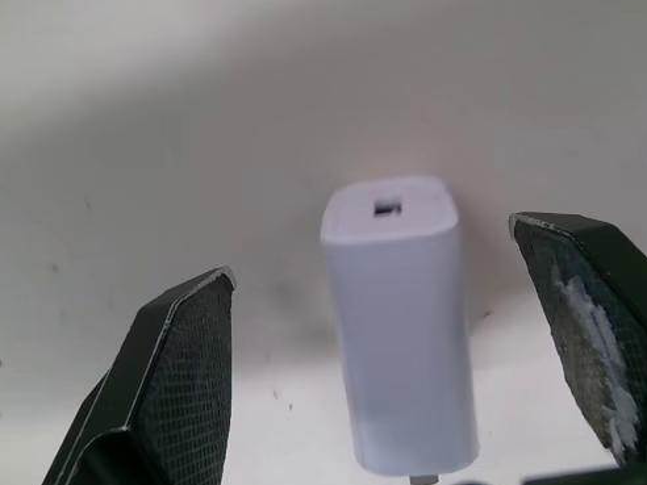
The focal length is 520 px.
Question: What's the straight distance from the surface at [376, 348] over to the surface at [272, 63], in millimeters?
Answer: 59 millimeters

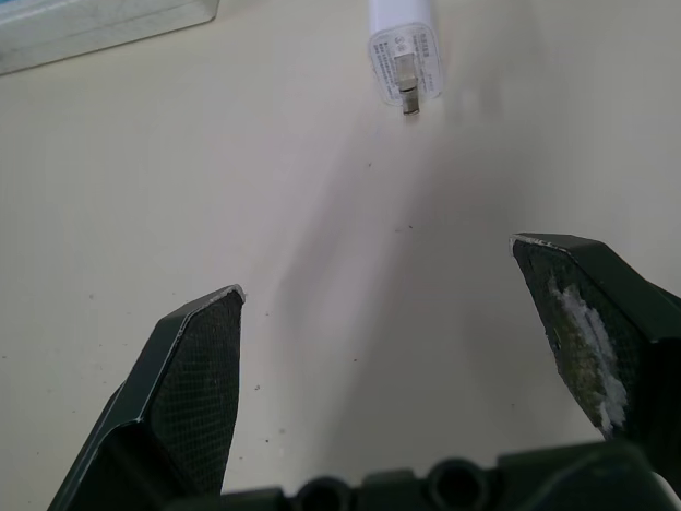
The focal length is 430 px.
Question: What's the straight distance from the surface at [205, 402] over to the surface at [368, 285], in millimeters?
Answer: 74 millimeters

